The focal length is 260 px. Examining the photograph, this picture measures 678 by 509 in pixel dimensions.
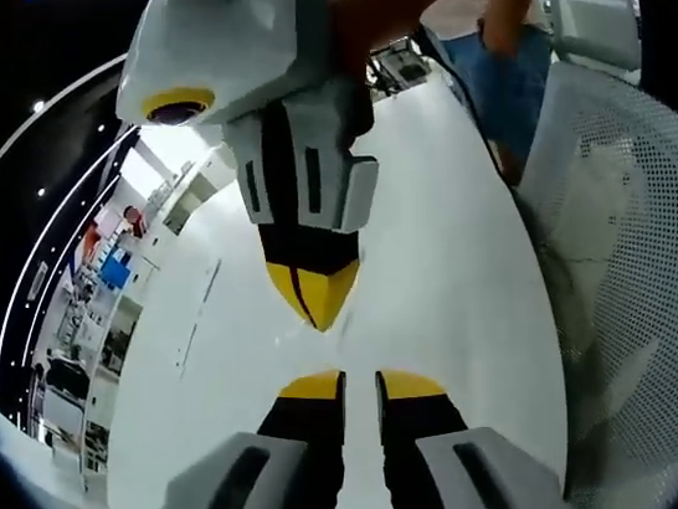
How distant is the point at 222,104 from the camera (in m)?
0.084

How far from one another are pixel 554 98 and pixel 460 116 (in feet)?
0.957

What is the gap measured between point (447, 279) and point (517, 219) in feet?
0.336

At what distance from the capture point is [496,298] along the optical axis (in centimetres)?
20.4

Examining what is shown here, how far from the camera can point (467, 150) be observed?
13.33 inches

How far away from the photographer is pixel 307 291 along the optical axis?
143 millimetres

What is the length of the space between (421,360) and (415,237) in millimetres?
145

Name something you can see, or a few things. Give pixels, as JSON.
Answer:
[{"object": "mesh chair", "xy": [648, 260]}]

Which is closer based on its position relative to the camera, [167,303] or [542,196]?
[542,196]

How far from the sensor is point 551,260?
0.636 feet

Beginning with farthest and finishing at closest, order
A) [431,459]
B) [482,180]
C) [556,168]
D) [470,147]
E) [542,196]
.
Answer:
1. [470,147]
2. [482,180]
3. [542,196]
4. [556,168]
5. [431,459]

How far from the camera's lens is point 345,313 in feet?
0.967

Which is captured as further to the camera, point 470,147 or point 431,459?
point 470,147

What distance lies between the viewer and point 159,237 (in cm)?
209.2

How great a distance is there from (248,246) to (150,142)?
6.004 m

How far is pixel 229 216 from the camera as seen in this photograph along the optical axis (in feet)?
2.508

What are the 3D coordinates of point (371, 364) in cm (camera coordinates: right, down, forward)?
(3.0, 10.6, 23.8)

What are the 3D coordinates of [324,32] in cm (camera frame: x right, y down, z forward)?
(-0.7, -7.9, 7.0)
